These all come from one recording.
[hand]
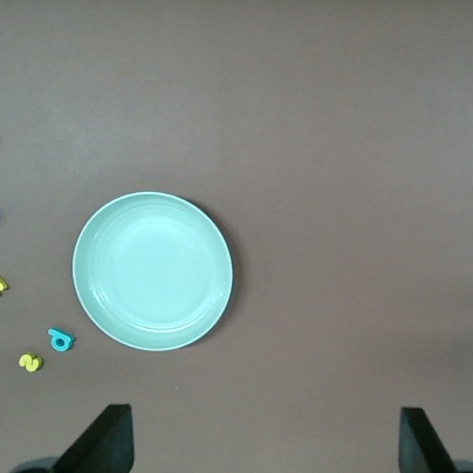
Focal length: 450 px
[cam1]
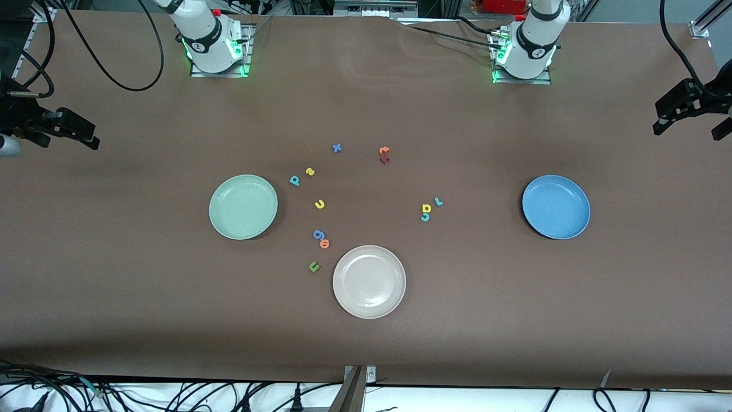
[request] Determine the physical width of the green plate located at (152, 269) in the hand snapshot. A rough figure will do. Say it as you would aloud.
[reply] eight inches
